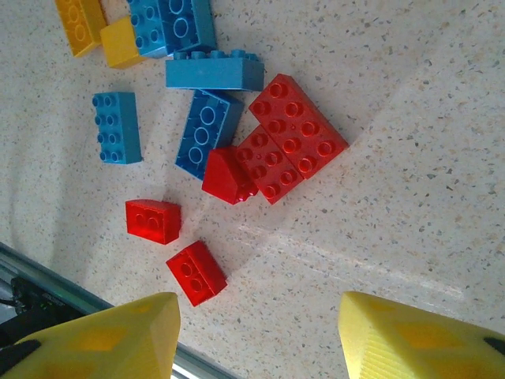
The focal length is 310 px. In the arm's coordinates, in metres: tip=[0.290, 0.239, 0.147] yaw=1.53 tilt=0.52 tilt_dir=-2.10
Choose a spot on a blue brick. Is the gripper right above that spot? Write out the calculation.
Blue brick: pixel (118, 138)
Where the gripper would land: (348, 203)
Offset right in the image: about -0.197 m
Offset up in the image: about 0.042 m
Image right, in the arm's axes = (cos(yaw), sin(yaw)) = (cos(1.53), sin(1.53)) = (0.041, 0.999)
Image up, in the arm's axes = (-sin(yaw), cos(yaw)) = (-0.999, 0.041)
Move = offset right * image right + offset up * image up = -0.197 * (0.041, 0.999) + 0.042 * (-0.999, 0.041) = (-0.050, -0.195) m
Goal = tip + move = (0.290, 0.239) + (-0.050, -0.195) = (0.240, 0.044) m
Length of the move = sqrt((-0.050)^2 + (-0.195)^2) = 0.201 m
Lined up (within 0.02 m)? 0.201 >= 0.02, so no
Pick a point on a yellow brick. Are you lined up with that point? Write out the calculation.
Yellow brick: pixel (118, 35)
Where the gripper would land: (348, 203)
Offset right in the image: about -0.187 m
Offset up in the image: about 0.126 m
Image right, in the arm's axes = (cos(yaw), sin(yaw)) = (cos(1.53), sin(1.53)) = (0.041, 0.999)
Image up, in the arm's axes = (-sin(yaw), cos(yaw)) = (-0.999, 0.041)
Move = offset right * image right + offset up * image up = -0.187 * (0.041, 0.999) + 0.126 * (-0.999, 0.041) = (-0.134, -0.182) m
Goal = tip + move = (0.290, 0.239) + (-0.134, -0.182) = (0.156, 0.057) m
Length of the move = sqrt((-0.134)^2 + (-0.182)^2) = 0.226 m
Lined up (within 0.02 m)? 0.226 >= 0.02, so no
